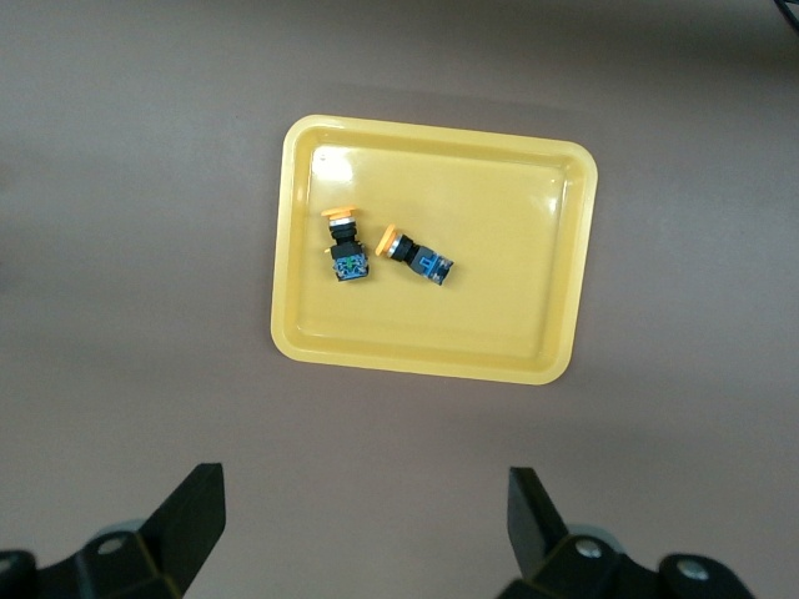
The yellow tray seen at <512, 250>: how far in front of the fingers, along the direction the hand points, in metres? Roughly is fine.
about 0.40 metres
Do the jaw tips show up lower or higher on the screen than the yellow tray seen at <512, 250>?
lower
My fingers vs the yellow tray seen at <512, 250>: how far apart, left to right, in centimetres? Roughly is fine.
right: 14 centimetres
